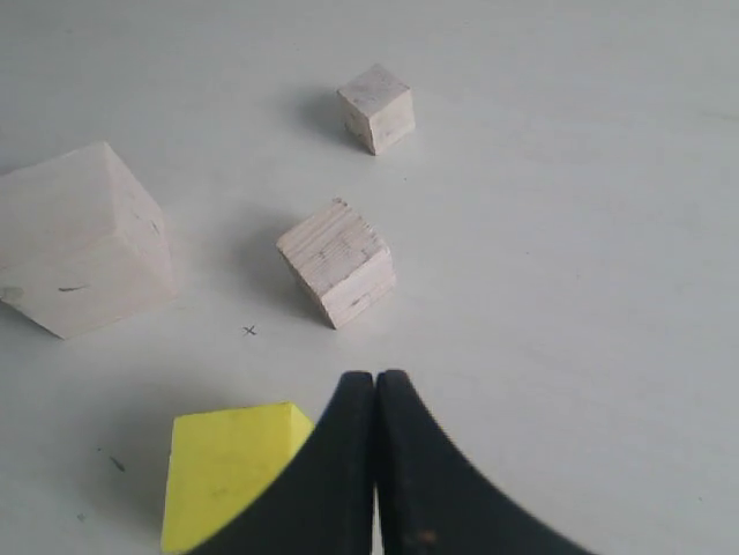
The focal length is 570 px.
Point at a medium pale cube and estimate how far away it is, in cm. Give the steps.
Pixel: (337, 261)
Endpoints: (311, 216), (370, 303)
Span in pixels = √((370 − 311)² + (303 − 216)²) = 105 px
Real span ≈ 6.5 cm
Depth = focal length × real span ÷ span in pixels = 570 × 6.5 ÷ 105 = 35.3 cm
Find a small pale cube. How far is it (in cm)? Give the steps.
Pixel: (377, 106)
Endpoints: (357, 78), (400, 138)
Span in pixels = √((400 − 357)² + (138 − 78)²) = 74 px
Real span ≈ 5.3 cm
Depth = focal length × real span ÷ span in pixels = 570 × 5.3 ÷ 74 = 40.8 cm
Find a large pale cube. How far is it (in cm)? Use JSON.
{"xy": [79, 238], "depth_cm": 32.6}
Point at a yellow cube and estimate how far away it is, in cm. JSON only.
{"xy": [226, 472], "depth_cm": 26.5}
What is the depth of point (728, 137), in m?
0.384
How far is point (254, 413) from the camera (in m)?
0.277
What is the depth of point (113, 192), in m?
0.345
